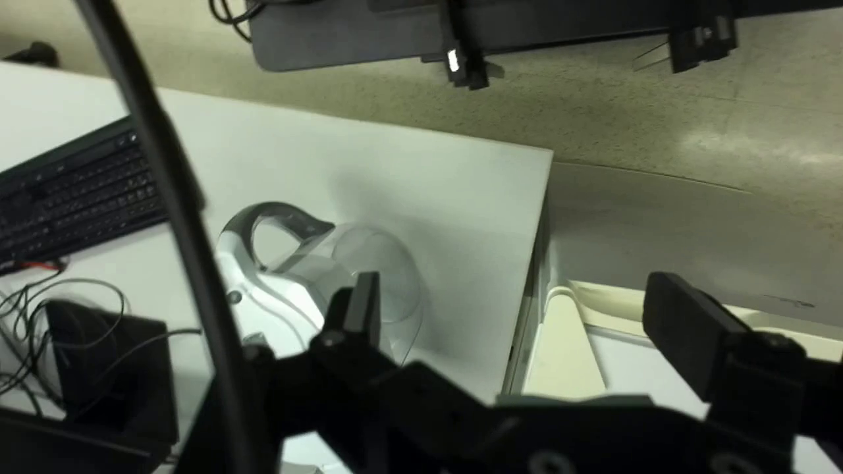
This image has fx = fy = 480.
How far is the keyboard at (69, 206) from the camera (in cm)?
74.1
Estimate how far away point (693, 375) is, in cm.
13.4
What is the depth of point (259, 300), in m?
0.41
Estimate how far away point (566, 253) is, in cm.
55.6
